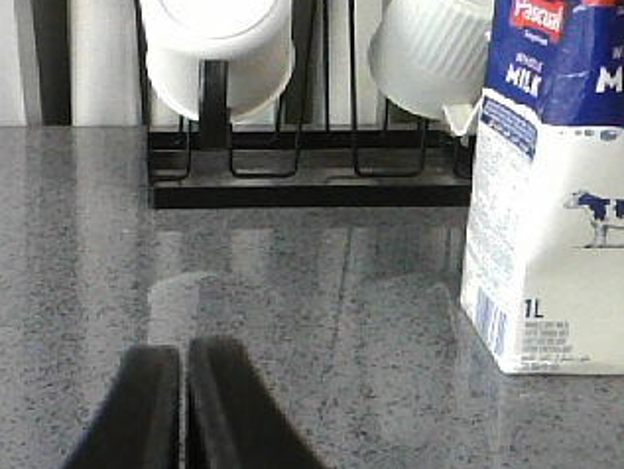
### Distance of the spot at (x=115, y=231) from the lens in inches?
Approximately 21.3 inches.

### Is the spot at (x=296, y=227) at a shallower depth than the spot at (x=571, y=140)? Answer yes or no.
No.

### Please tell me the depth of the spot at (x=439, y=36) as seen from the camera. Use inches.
Approximately 21.4 inches.

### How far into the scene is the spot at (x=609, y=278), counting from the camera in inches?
Approximately 15.6 inches.

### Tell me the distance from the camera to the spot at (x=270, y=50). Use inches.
Approximately 20.9 inches.

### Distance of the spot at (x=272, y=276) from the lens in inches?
Approximately 19.5 inches.

